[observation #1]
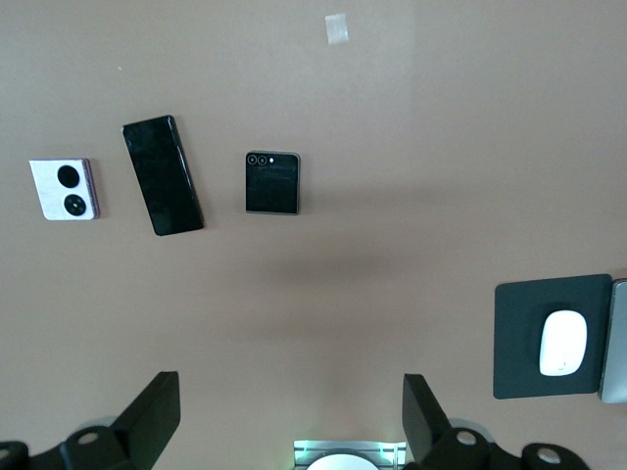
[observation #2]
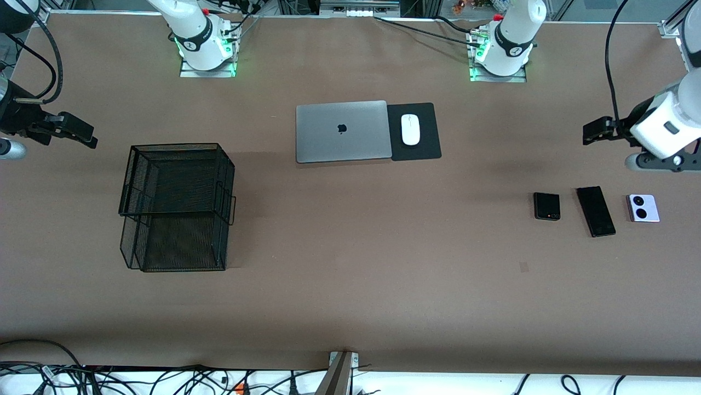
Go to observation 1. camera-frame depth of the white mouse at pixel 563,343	55.3 cm
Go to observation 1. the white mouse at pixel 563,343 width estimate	6.4 cm
